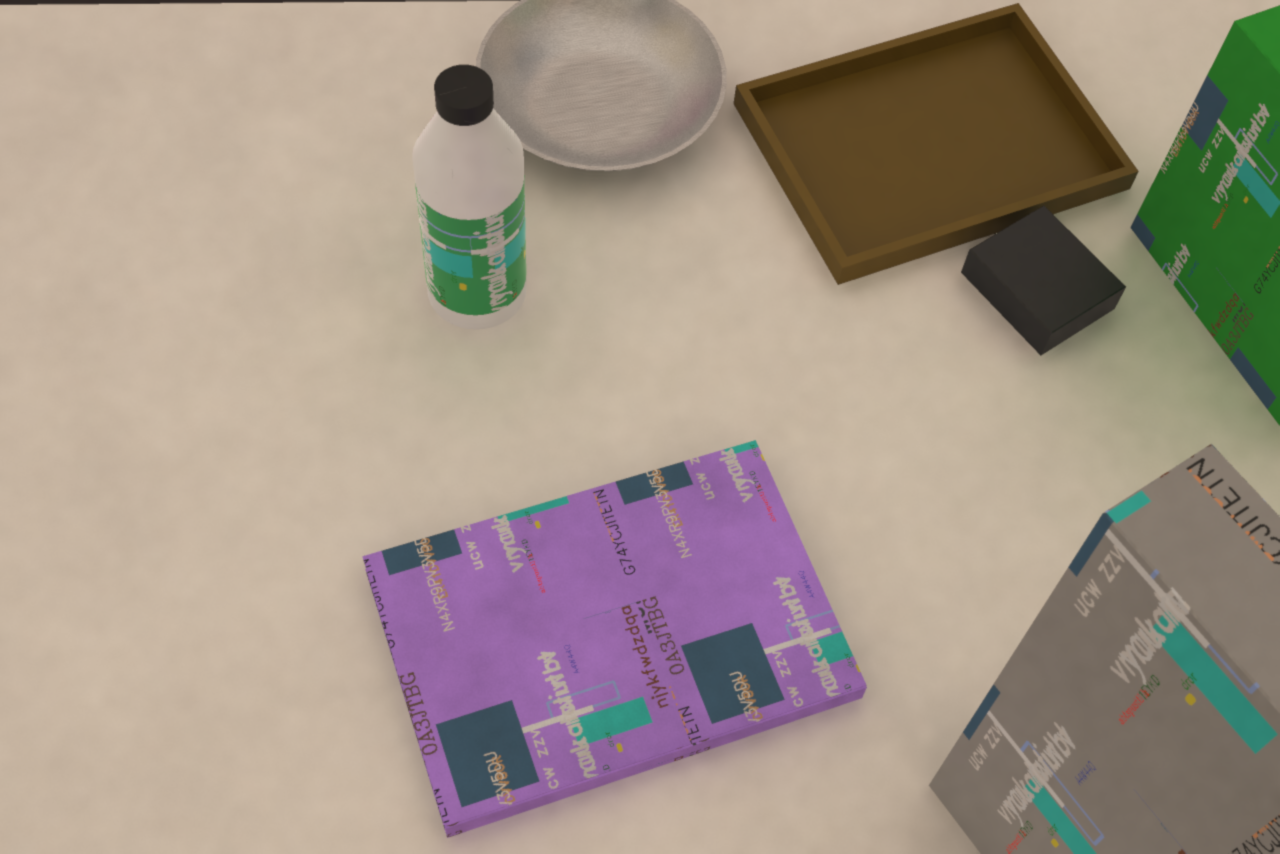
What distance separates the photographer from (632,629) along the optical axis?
859 millimetres

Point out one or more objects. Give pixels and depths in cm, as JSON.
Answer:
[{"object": "book", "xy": [607, 634], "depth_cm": 85.7}, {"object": "tray", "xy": [931, 141], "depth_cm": 105.5}]

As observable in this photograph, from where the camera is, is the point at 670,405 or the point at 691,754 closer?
the point at 691,754

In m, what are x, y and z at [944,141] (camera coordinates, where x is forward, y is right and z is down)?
(1.056, 0.197, -0.185)

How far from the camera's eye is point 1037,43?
1083 mm

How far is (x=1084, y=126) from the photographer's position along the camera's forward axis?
1.062 meters

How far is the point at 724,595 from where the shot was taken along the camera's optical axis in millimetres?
871

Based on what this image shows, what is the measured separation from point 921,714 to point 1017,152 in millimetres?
394

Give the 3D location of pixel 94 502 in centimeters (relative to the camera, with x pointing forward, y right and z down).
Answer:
(90.0, -30.1, 4.2)

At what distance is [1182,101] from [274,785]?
2.382 feet

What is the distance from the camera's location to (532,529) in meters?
0.886

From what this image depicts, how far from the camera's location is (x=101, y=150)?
3.357 ft

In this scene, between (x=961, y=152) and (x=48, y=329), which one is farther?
(x=961, y=152)

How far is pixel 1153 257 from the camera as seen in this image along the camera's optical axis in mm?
1018

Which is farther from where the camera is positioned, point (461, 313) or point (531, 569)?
point (461, 313)

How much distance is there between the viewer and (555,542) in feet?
2.895

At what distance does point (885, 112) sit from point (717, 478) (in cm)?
30.7

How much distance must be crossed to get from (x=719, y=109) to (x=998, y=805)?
1.542ft
